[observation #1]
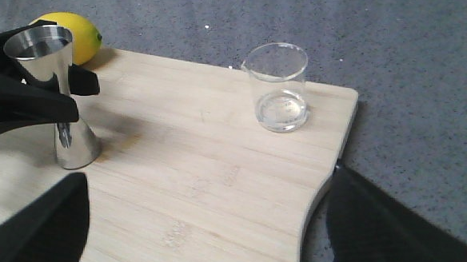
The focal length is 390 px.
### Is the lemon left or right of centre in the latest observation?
Left

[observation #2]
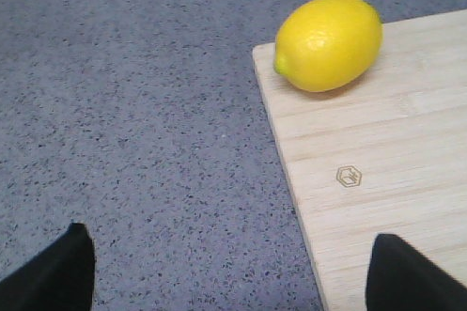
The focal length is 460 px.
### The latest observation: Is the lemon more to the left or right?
Right

